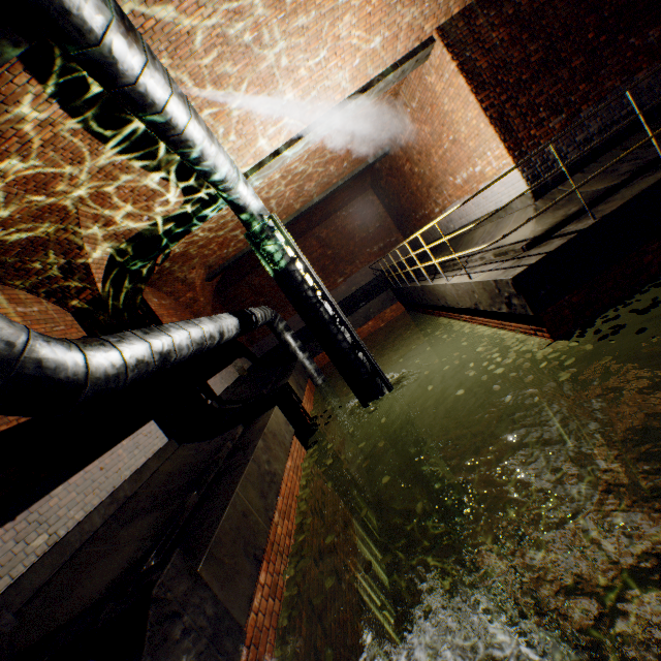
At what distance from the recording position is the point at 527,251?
565 centimetres

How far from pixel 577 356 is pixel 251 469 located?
16.9 feet

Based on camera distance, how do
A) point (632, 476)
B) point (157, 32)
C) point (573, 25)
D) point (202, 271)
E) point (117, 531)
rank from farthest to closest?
point (202, 271)
point (573, 25)
point (632, 476)
point (117, 531)
point (157, 32)

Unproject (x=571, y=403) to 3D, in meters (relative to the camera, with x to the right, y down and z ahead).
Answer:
(4.21, 1.27, 5.77)

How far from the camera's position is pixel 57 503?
445cm

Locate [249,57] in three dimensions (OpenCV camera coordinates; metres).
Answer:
(-1.17, -3.95, 4.77)

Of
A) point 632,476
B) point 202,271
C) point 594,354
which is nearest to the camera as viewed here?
point 594,354

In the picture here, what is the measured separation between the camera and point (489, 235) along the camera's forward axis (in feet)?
26.9

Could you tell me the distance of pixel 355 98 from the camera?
6.83 meters

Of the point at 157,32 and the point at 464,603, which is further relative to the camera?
the point at 464,603

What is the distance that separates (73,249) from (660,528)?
1068 centimetres

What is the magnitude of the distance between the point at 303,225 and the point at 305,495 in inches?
505

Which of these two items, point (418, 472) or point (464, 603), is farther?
point (418, 472)

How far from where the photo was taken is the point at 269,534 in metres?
4.21

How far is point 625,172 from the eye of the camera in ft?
18.9

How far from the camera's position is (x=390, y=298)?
14.9m

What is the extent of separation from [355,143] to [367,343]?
8.09 metres

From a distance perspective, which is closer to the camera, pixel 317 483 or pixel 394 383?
pixel 317 483

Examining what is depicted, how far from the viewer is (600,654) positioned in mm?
4707

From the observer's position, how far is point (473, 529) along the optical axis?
769cm

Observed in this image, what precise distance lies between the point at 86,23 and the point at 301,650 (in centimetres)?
598

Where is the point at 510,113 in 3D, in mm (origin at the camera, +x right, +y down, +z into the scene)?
(3696, -4458, 6777)

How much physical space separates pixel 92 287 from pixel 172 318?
4.03m
